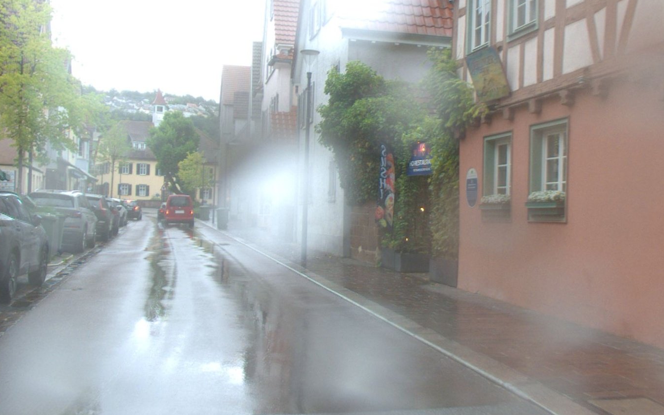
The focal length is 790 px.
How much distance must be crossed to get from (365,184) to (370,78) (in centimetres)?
243

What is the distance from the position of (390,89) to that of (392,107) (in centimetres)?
162

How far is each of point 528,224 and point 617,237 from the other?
2.24 m

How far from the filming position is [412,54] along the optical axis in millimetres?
21684

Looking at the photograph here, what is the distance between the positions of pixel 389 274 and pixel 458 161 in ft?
11.2

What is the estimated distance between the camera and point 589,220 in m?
9.79

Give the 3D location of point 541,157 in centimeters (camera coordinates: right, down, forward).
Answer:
(299, -68, 1125)

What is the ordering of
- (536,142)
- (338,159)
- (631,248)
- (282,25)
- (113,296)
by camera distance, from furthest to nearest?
(282,25) → (338,159) → (113,296) → (536,142) → (631,248)

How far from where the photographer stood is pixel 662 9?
27.2 feet

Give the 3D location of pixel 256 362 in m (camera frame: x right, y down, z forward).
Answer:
(-0.69, 1.36, 7.29)

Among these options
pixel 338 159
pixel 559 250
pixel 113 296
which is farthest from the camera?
pixel 338 159

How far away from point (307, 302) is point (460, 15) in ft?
18.2

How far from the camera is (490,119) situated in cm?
1262

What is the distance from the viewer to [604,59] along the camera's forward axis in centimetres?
922

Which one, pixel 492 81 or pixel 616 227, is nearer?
pixel 616 227

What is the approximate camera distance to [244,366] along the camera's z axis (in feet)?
23.5

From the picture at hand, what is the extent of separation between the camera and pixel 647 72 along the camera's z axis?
859cm

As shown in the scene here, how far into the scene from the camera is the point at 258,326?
9.46 m

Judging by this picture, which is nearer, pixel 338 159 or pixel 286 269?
pixel 286 269

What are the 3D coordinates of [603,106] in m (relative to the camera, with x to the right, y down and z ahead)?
(3.31, -1.17, 9.56)

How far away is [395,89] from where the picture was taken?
19272 millimetres

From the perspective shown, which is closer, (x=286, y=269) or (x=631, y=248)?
(x=631, y=248)

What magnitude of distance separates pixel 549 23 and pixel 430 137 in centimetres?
514
